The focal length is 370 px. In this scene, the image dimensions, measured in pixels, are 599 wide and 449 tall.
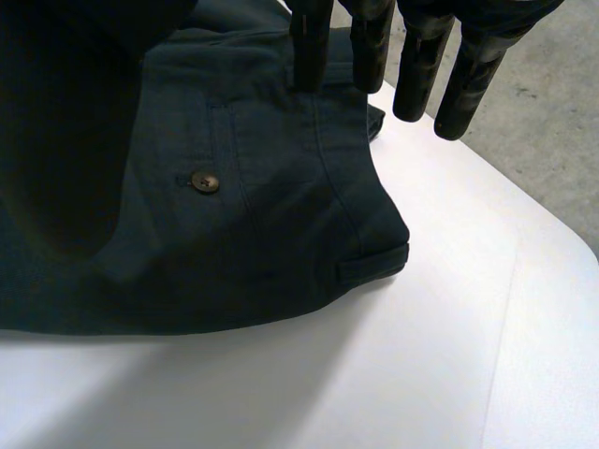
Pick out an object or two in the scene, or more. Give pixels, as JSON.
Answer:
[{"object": "button", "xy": [206, 181]}]

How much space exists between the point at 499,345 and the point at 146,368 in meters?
0.304

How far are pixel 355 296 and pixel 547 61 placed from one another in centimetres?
46.3

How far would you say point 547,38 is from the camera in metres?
0.500

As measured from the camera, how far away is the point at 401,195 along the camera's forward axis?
411mm

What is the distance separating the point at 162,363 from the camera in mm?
216

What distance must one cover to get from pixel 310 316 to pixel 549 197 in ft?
1.623

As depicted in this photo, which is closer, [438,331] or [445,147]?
[438,331]

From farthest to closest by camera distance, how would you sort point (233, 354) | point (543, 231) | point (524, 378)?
point (543, 231) > point (524, 378) > point (233, 354)

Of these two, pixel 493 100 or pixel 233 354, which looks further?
pixel 493 100

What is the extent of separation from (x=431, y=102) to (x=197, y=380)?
56.3cm

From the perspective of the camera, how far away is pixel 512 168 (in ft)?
1.905

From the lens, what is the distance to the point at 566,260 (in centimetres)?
48.0

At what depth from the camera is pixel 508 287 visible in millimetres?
395

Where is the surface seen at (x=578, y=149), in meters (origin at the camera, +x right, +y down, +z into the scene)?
(0.407, -0.104, 0.526)

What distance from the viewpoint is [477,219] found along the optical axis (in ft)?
1.471

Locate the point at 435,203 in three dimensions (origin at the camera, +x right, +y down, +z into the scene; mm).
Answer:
(163, -21, 430)

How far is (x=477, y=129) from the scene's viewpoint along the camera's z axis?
1.922ft
